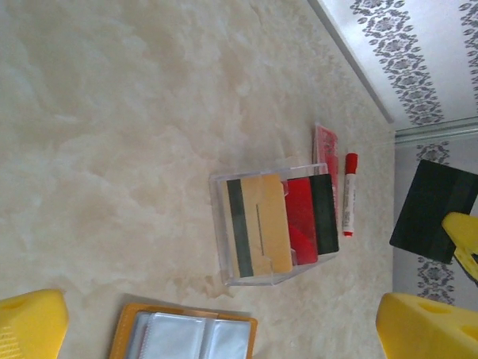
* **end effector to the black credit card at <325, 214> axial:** 8.4 in
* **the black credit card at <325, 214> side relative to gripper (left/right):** Right
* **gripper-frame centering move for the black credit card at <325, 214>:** 4.3 in right, then 3.6 in down
